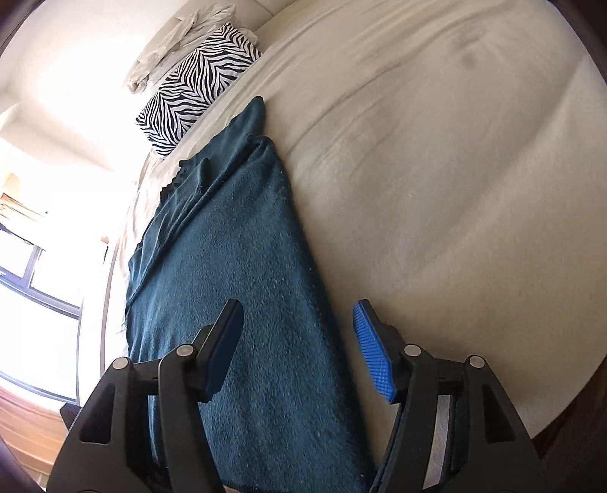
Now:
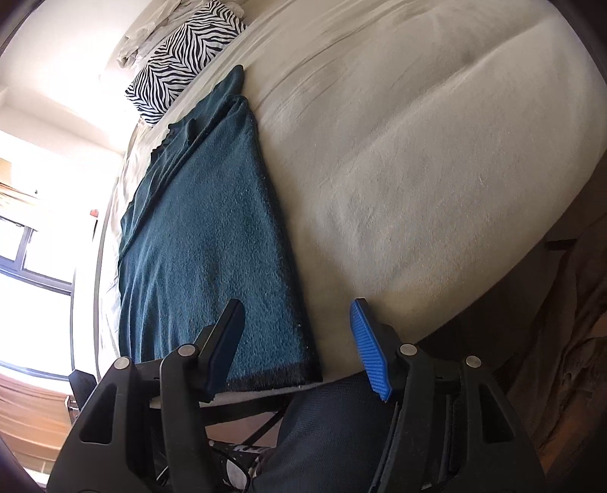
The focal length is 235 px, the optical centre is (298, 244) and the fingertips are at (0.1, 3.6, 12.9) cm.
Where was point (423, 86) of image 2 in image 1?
[515, 147]
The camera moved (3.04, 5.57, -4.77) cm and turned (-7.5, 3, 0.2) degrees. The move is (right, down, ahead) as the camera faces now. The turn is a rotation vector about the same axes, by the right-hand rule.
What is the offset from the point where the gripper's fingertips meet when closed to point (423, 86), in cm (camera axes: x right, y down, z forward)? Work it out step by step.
Match in image 1: (515, 147)
Lens distortion: too large to triangulate
Depth ≈ 13.9 cm
Right of the camera ≈ 10.2 cm
Down from the camera ≈ -13.0 cm
From the fingertips = (right, down, depth) − fingertips = (10.2, -13.0, 13.9) − (0.1, 3.6, 12.9) = (10.1, -16.6, 1.0) cm
Would the fingertips close on that exact spot? no
